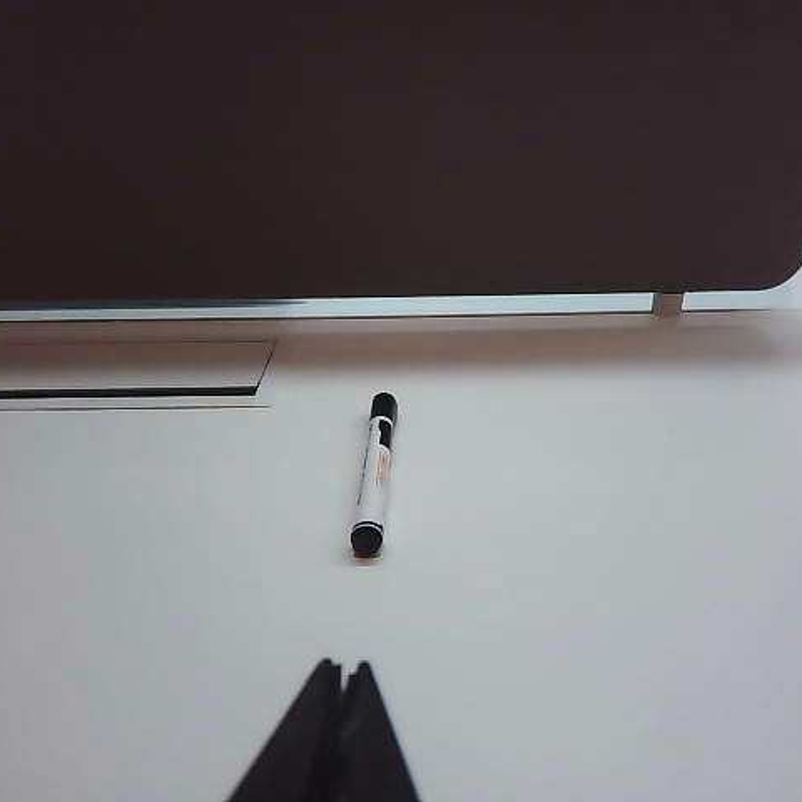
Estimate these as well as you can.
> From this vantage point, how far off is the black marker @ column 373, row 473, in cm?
40.7 cm
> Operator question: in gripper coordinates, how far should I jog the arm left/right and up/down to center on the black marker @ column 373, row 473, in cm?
left 2.1 cm, down 16.6 cm
